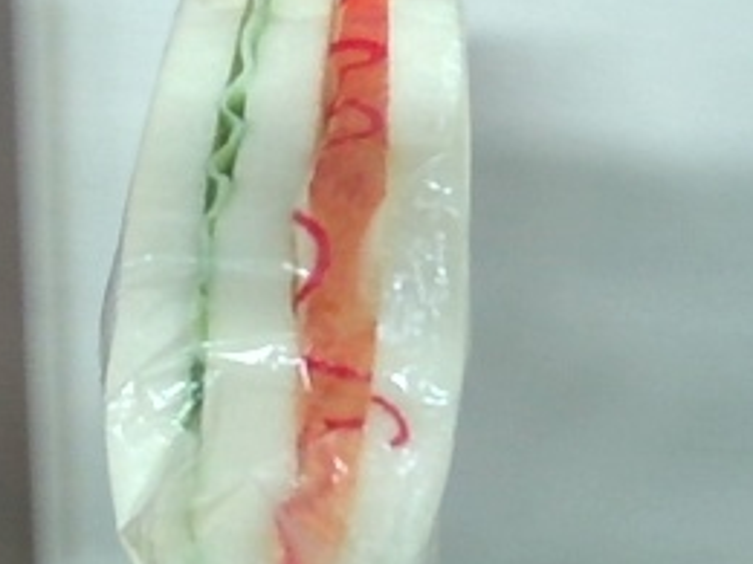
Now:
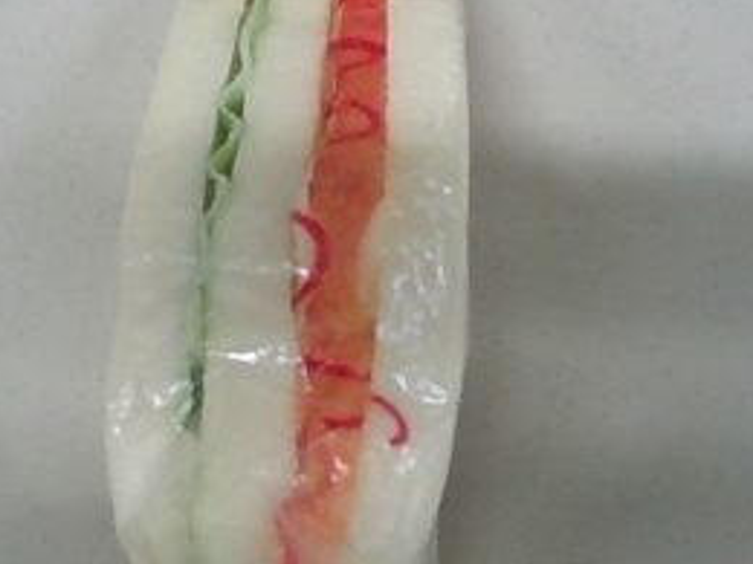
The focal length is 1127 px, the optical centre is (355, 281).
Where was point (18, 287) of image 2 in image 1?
[486, 241]
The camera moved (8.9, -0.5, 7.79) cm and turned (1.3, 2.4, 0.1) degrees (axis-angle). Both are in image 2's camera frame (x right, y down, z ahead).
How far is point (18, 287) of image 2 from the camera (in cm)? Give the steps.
Same point in image 1: (486, 241)
Lens distortion: small
Without the rotation = (486, 241) rotated by (-1.3, -2.4, -0.1) degrees = (438, 267)
Parallax in x = 438 - 18 = 420 px
Pixels from centre = 438 - 355 = 83 px
Depth = (focal length * move right - pixels from centre * move ahead) / parallax = (1127 * 8.9 - 83 * 7.79) / 420 = (10030.3 - 646.57) / 420 = 9383.73 / 420 = 22.3 cm
